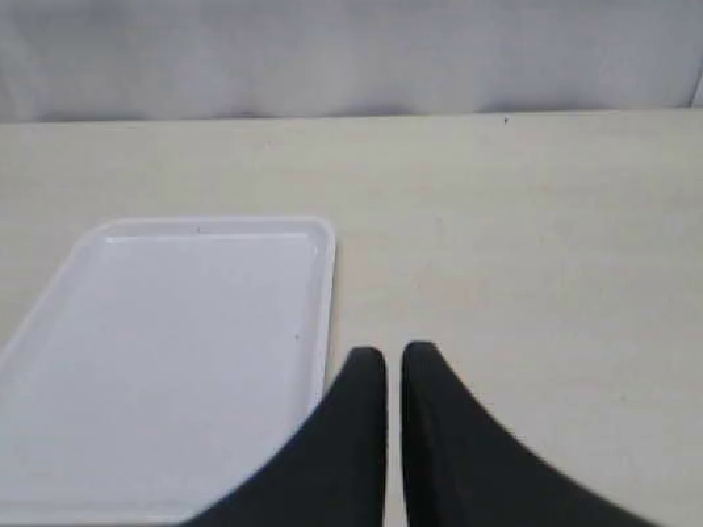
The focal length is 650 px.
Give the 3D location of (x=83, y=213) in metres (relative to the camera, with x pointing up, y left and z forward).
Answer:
(0.042, 0.223, 0.548)

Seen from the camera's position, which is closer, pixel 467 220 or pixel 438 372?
pixel 438 372

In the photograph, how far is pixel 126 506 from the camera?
0.322 meters

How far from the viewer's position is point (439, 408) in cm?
9.3

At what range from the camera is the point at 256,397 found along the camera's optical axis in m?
0.376

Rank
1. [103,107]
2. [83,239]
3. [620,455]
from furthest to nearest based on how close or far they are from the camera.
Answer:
[103,107] → [83,239] → [620,455]

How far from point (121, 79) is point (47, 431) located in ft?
1.518

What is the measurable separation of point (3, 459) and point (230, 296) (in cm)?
16.2

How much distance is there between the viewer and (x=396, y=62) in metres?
0.674

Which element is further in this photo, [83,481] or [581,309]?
[581,309]

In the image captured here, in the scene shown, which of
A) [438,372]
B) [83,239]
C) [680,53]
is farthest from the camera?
[680,53]

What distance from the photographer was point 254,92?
709 mm

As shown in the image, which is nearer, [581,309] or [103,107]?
[581,309]

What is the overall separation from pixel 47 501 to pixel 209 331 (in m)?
0.132

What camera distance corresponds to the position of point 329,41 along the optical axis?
671mm

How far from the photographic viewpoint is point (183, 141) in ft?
2.164

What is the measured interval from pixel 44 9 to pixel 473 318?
55.6 centimetres

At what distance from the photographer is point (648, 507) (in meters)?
0.308

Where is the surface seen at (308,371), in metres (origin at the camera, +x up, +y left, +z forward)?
(-0.064, 0.026, 0.389)

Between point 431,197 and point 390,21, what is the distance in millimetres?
215

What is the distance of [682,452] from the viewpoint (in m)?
0.333

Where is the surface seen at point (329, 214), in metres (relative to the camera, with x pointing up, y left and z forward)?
(0.040, 0.018, 0.534)

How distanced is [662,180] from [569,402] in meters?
0.292
